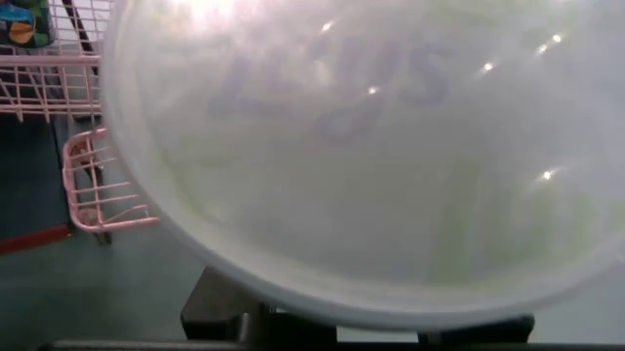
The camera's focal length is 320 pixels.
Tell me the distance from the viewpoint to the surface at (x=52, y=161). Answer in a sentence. From the viewpoint of this photo, the surface at (x=52, y=161) is 840 mm away.
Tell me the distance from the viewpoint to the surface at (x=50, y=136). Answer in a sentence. From the viewpoint of this photo, the surface at (x=50, y=136) is 864 mm away.
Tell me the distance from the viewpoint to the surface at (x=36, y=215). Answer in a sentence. From the viewpoint of this photo, the surface at (x=36, y=215) is 793 mm away.
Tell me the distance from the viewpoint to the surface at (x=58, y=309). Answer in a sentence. From the viewpoint of this photo, the surface at (x=58, y=309) is 819 mm away.
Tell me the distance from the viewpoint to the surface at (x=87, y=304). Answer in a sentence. From the viewpoint of this photo, the surface at (x=87, y=304) is 842 mm away.
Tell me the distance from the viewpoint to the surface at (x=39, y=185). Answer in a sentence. From the viewpoint of this photo, the surface at (x=39, y=185) is 815 mm away.
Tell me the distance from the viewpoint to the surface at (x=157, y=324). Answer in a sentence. The camera sees the surface at (x=157, y=324) at a depth of 869 mm.
